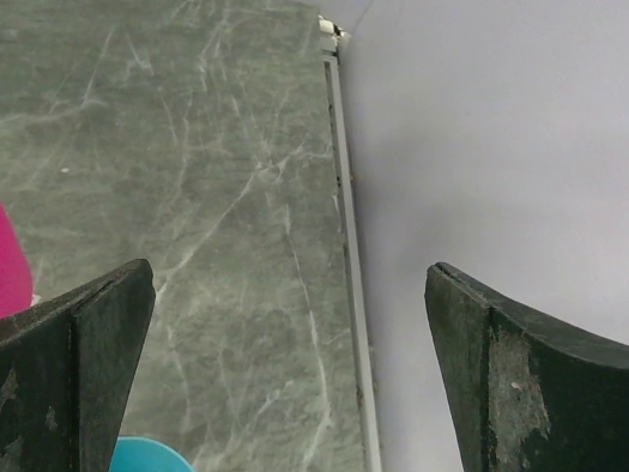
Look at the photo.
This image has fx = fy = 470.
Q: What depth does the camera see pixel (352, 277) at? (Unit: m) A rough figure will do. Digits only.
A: 0.50
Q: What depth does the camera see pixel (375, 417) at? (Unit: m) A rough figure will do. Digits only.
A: 0.46
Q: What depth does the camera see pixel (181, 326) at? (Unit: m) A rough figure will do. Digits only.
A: 0.40
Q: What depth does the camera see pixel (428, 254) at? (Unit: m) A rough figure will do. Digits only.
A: 0.43
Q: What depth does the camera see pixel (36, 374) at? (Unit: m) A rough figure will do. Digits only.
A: 0.09
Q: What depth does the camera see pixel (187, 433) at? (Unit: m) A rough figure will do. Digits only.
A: 0.38
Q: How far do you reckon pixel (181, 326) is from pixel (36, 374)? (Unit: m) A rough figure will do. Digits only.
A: 0.32
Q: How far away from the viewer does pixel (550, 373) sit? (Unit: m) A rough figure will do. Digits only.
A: 0.07
